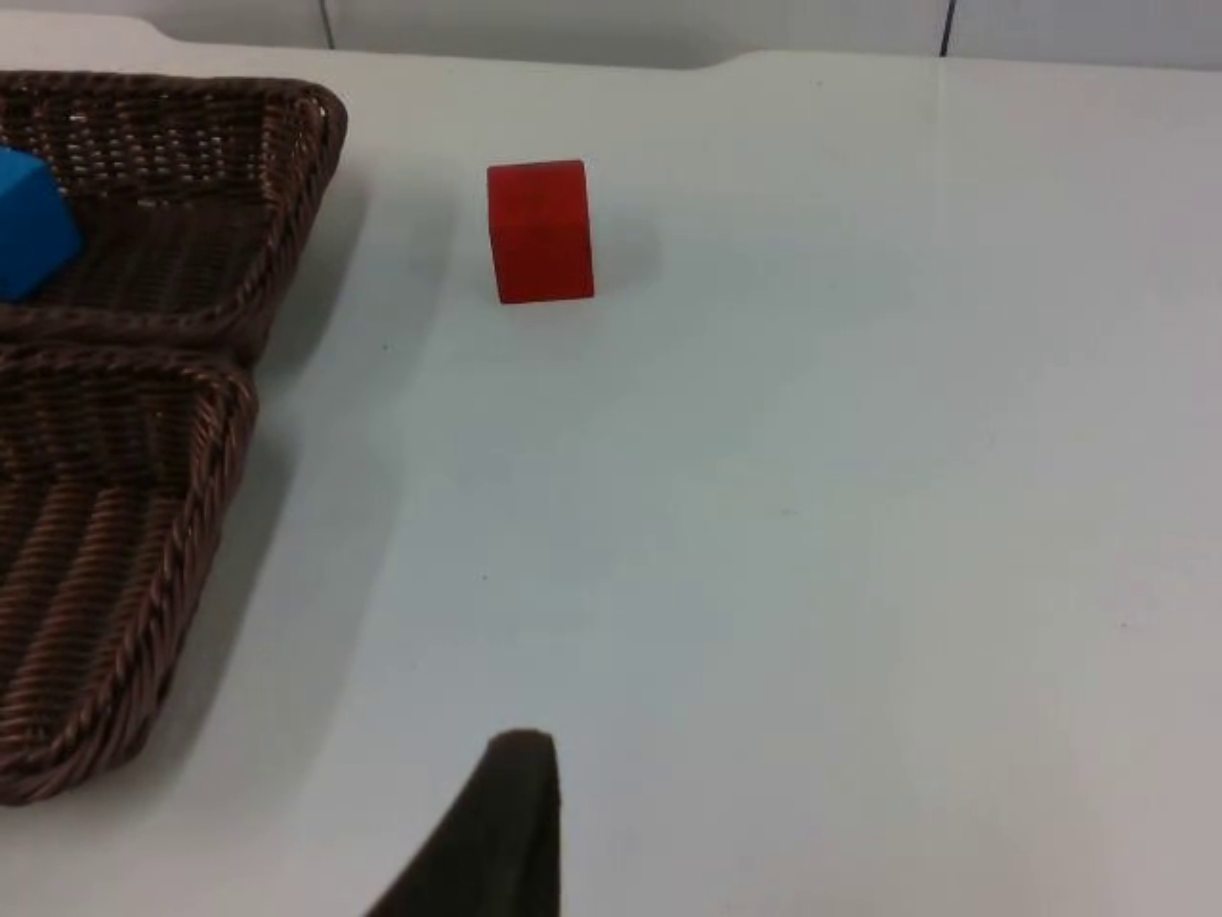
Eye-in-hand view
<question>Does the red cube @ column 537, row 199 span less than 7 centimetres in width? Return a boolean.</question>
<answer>true</answer>
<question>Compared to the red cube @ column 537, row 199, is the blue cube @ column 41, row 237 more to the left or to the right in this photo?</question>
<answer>left</answer>
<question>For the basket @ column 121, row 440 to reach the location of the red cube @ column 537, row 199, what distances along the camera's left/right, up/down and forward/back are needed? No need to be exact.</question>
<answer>right 17 centimetres, up 12 centimetres, forward 7 centimetres</answer>
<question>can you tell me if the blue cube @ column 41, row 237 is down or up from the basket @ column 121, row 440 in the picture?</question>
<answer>up</answer>
